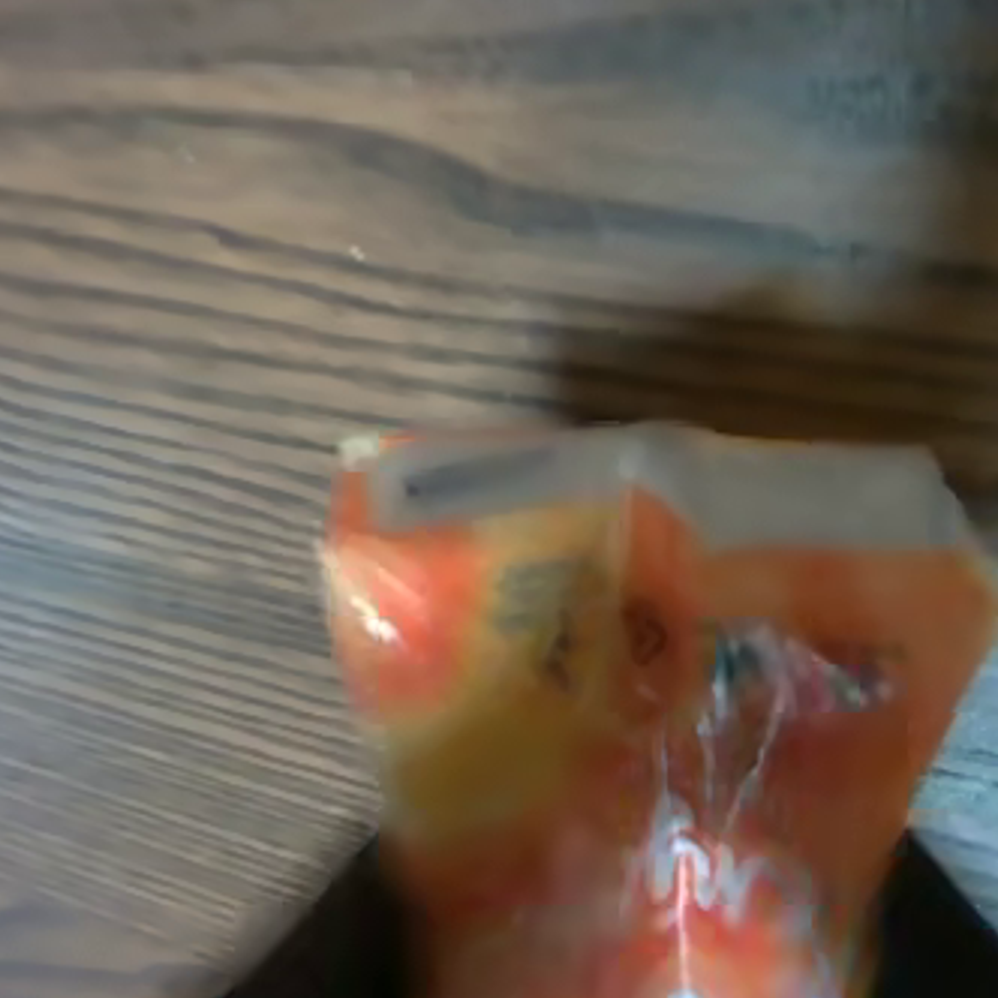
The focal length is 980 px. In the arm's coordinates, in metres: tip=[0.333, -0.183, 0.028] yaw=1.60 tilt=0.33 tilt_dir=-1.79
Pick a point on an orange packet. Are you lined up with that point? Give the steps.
Orange packet: at (665, 692)
Spot straight below the gripper: (698, 658)
Offset right in the image: about 0.008 m, after correcting for the viewing angle (in raw pixels, the point is left of the landing spot)
Offset up in the image: about 0.025 m, after correcting for the viewing angle (in raw pixels, the point is below the landing spot)
Image right, in the arm's axes = (cos(yaw), sin(yaw)) = (cos(1.60), sin(1.60)) = (-0.029, 1.000)
Image up, in the arm's axes = (-sin(yaw), cos(yaw)) = (-1.000, -0.029)
Move = offset right * image right + offset up * image up = 0.008 * (-0.029, 1.000) + 0.025 * (-1.000, -0.029) = (-0.025, 0.007) m
Goal = tip + move = (0.333, -0.183) + (-0.025, 0.007) = (0.308, -0.176) m
Distance to move = sqrt((-0.025)^2 + 0.007^2) = 0.026 m
Lined up (within 0.02 m)? 0.026 >= 0.02, so no
